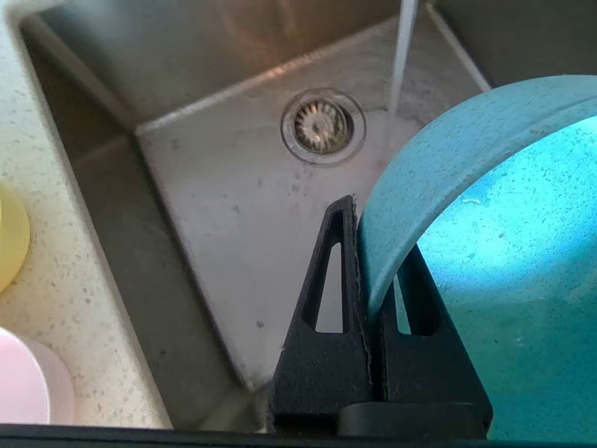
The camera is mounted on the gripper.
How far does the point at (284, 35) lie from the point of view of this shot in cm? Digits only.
54
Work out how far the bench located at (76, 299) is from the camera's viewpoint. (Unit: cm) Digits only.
29
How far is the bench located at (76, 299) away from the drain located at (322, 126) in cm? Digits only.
40
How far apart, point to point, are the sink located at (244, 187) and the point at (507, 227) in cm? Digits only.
44
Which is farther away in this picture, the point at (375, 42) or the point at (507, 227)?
point at (375, 42)
